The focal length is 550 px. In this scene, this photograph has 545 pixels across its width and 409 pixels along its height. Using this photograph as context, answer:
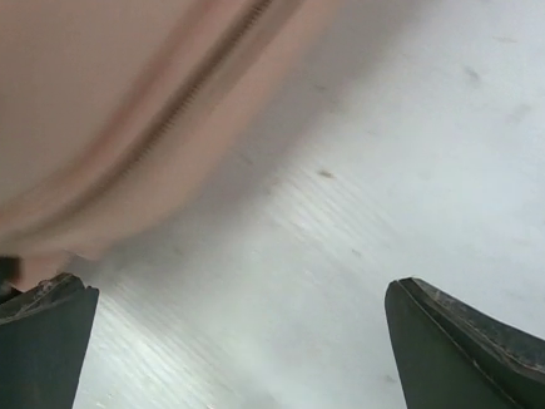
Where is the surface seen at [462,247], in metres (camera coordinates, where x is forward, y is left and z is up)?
(0.271, -0.093, -0.021)

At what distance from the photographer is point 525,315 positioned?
0.865 ft

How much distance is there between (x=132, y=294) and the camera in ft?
0.930

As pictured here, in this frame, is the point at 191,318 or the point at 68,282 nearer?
the point at 68,282

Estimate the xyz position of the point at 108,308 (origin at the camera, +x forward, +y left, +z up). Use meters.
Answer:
(0.284, 0.087, -0.055)

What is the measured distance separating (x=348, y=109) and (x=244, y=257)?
93mm

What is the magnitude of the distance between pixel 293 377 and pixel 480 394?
0.614ft

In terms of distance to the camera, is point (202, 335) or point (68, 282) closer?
point (68, 282)

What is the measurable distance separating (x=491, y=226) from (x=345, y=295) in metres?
0.079

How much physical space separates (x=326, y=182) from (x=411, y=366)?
16.0 centimetres

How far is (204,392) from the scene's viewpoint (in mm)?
273

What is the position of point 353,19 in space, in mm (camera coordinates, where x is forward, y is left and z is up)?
(291, -43, 97)

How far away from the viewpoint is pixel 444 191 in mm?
275

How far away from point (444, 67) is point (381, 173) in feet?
0.209

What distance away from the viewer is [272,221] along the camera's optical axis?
0.281m

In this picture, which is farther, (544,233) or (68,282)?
(544,233)

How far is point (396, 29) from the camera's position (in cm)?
28.9

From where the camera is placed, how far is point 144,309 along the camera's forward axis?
282 millimetres

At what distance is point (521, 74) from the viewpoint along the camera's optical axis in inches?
11.00

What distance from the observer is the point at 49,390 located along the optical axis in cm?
11.5

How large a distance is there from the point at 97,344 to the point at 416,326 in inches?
8.08
